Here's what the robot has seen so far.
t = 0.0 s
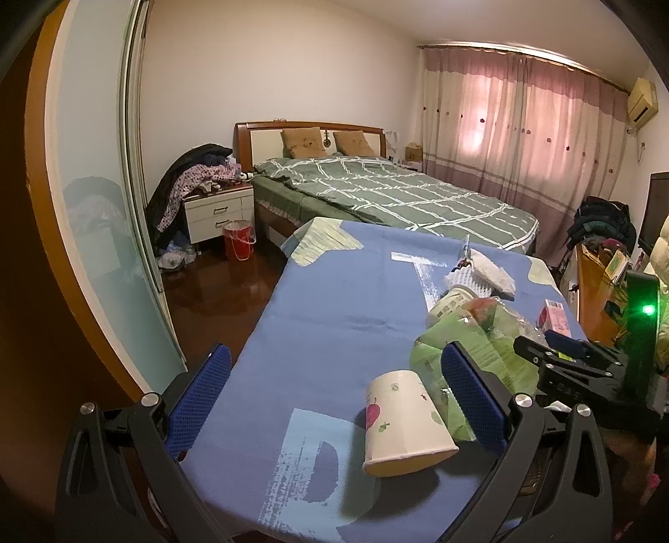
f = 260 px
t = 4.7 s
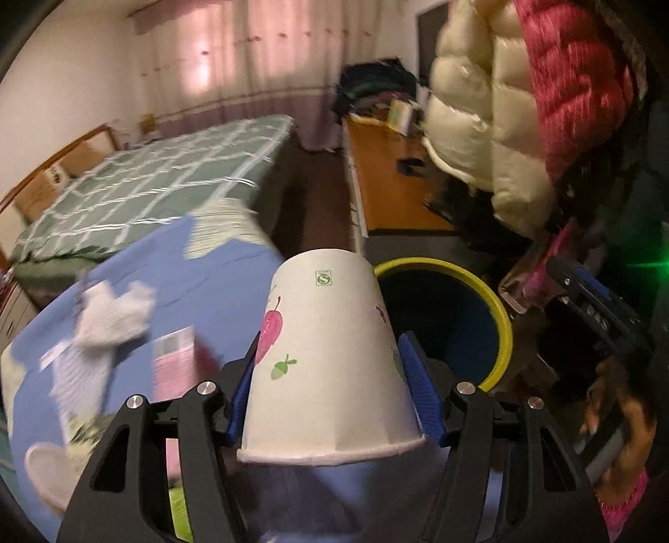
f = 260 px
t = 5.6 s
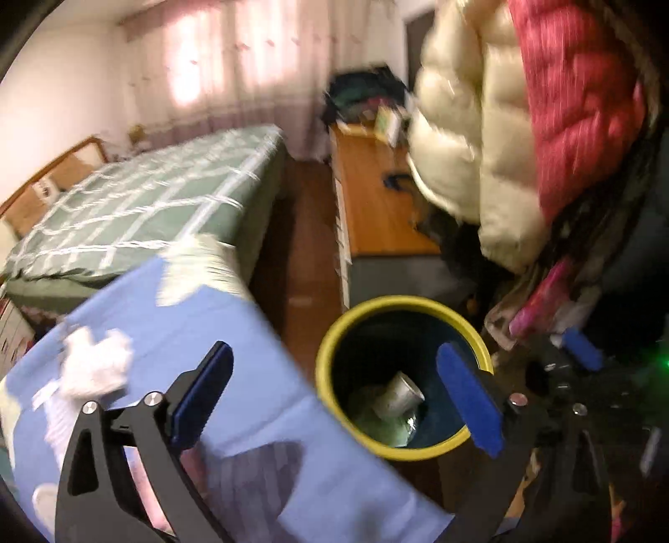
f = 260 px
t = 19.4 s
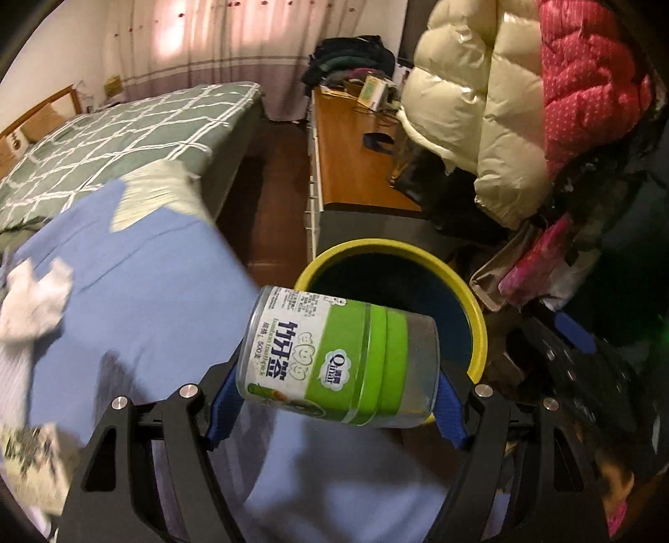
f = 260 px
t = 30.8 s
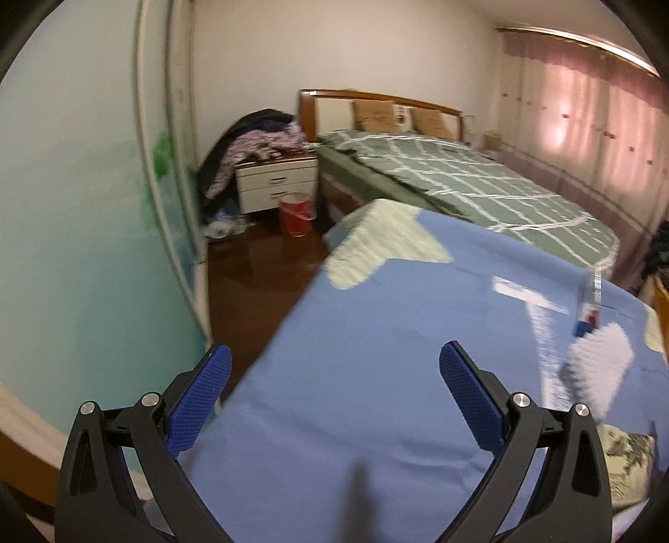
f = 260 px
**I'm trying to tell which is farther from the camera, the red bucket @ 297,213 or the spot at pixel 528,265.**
red bucket @ 297,213

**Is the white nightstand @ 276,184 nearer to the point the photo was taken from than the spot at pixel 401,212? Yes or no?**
no

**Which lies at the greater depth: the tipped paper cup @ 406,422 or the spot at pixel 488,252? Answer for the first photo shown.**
spot at pixel 488,252

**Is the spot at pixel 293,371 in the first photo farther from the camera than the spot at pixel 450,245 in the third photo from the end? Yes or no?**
no

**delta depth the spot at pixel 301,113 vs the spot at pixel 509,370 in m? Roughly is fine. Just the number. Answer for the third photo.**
1.96

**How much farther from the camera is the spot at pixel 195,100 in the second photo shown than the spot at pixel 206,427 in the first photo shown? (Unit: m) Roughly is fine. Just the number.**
2.00

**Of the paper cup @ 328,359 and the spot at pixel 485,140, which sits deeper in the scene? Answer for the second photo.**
spot at pixel 485,140

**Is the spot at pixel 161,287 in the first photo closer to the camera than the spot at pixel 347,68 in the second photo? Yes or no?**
yes

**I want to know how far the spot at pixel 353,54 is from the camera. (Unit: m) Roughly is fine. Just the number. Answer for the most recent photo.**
1.65

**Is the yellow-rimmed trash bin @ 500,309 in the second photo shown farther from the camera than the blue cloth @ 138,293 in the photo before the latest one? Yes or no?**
yes

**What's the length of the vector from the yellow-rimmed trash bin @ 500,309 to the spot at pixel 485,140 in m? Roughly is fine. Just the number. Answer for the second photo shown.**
0.26

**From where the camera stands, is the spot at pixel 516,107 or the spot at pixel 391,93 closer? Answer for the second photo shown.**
spot at pixel 516,107

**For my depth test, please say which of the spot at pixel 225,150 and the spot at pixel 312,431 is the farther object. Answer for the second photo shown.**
spot at pixel 225,150

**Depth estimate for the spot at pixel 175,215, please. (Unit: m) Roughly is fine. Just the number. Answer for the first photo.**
1.67

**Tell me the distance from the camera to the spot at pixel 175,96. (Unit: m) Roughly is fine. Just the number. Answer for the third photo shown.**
2.03

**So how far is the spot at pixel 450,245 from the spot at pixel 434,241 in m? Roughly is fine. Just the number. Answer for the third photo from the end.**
0.23

